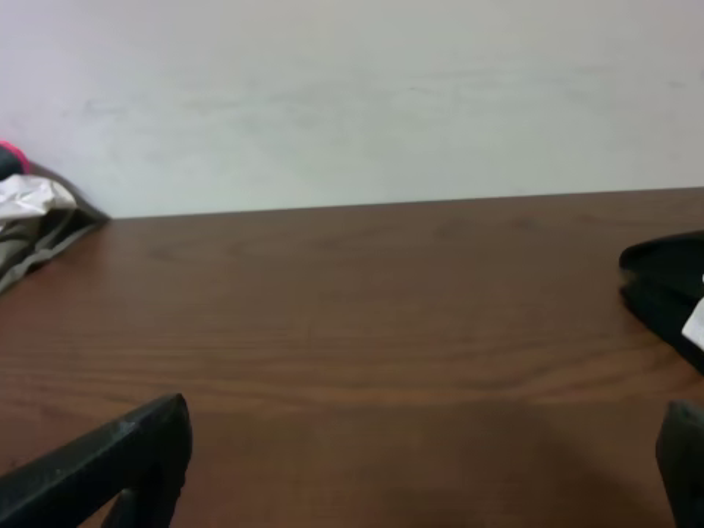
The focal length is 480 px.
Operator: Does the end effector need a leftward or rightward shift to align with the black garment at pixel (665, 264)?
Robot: right
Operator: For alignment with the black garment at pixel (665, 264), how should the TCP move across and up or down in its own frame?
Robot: right 19.3 cm / down 9.0 cm
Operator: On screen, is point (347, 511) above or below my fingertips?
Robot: below
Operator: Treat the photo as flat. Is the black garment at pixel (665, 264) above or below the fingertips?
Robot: above
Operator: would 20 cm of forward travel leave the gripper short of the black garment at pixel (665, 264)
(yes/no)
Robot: yes
